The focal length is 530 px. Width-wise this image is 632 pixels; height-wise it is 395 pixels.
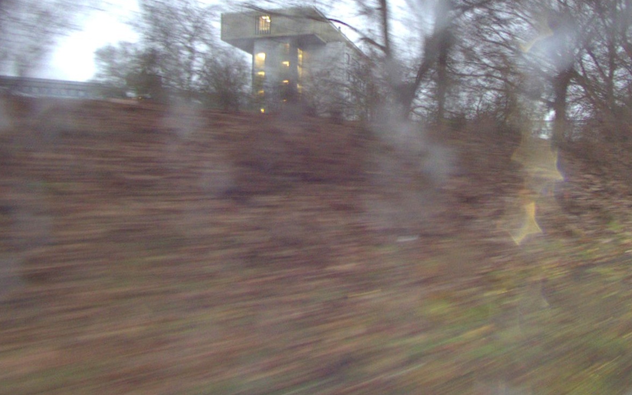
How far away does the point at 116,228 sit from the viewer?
496 centimetres

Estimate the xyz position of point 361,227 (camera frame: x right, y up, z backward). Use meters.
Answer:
(0.56, -0.35, -6.74)

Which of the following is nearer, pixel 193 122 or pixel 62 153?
pixel 62 153

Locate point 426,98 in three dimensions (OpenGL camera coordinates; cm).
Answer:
(205, 178, -992)

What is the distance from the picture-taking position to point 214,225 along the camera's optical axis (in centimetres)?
552

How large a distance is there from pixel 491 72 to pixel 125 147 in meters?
10.2

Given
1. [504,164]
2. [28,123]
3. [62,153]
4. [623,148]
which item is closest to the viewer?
[62,153]

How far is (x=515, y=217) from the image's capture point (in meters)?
8.85

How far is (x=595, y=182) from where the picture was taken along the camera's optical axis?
40.5 feet

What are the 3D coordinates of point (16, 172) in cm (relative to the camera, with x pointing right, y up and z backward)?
(-301, 24, -532)

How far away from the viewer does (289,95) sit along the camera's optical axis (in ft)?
32.6

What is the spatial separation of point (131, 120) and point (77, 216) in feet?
8.69

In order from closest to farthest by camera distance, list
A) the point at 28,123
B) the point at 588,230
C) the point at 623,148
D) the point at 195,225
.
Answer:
1. the point at 195,225
2. the point at 28,123
3. the point at 588,230
4. the point at 623,148

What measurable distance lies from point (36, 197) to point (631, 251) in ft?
26.1

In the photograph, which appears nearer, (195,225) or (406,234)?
(195,225)

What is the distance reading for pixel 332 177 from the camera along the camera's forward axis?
788 cm

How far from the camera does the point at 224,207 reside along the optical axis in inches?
241

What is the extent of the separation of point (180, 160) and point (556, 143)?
1290cm

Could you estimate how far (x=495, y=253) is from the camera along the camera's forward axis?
7088 millimetres

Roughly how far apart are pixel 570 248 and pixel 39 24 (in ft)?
25.1

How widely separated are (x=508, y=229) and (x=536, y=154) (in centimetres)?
601

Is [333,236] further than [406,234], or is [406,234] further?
[406,234]

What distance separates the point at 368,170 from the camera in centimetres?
891
